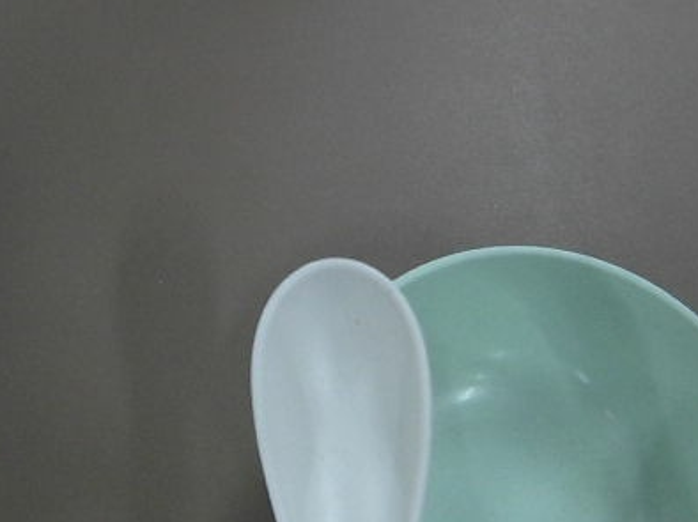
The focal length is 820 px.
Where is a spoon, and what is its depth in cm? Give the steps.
Position in the image: (341, 370)
Opposite edges: (264, 468), (426, 468)
Span in the image = 426 − 264 = 162 px
Actual span ≈ 3.3 cm
Depth = focal length × actual span ÷ span in the image = 820 × 3.3 ÷ 162 = 16.7 cm
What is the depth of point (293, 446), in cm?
17.4
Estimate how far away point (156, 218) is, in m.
0.298
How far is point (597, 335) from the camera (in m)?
0.249
